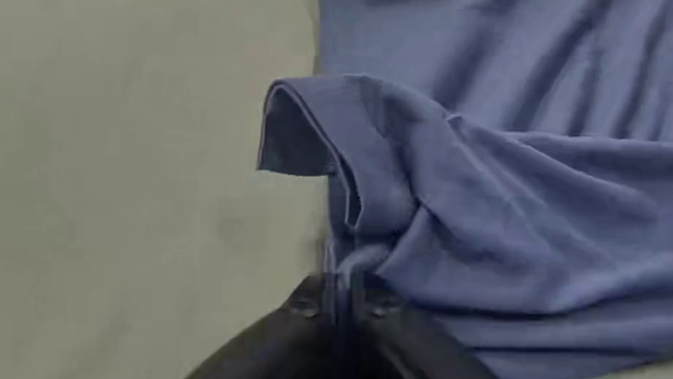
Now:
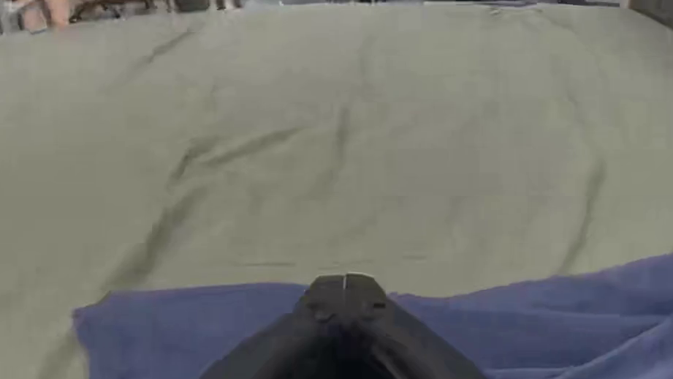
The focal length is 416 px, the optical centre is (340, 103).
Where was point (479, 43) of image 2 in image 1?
out of view
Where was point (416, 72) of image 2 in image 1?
out of view
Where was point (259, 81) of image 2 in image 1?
out of view
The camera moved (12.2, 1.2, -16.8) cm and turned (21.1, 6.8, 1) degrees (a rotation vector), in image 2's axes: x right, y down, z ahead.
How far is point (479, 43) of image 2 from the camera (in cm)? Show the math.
In image 1: out of view, so can't triangulate
Depth by eye ≈ 75.1 cm
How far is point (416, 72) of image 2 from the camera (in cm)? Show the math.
In image 1: out of view, so can't triangulate
Depth by eye ≈ 63.1 cm
